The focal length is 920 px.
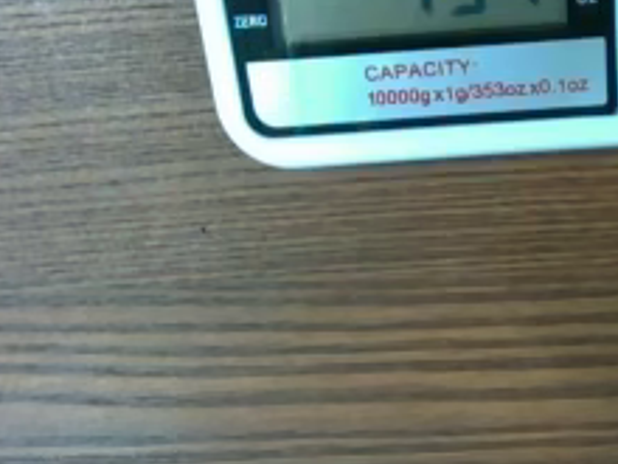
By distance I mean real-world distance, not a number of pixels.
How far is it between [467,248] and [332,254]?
0.028 metres

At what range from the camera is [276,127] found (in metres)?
0.174

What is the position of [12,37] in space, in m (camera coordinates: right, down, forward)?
(-0.056, -0.038, 0.198)

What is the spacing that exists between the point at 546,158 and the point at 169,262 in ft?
0.268

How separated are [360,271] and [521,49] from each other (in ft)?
0.199

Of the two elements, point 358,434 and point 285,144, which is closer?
point 285,144

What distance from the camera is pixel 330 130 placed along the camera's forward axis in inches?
6.77

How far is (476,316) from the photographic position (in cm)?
19.2

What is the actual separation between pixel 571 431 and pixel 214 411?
3.10 inches

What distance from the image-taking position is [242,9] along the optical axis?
0.167 meters

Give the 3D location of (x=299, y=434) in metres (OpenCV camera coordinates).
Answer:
(-0.001, 0.045, 0.209)

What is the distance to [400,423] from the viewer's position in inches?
7.97

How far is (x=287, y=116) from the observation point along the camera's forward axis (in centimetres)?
17.3

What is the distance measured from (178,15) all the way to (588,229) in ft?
0.300

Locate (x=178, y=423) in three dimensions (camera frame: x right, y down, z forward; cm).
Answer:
(-2.7, 4.2, 21.4)

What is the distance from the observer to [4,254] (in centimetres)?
21.2

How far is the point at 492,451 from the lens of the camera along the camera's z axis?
0.199 meters

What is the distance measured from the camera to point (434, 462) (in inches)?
8.00
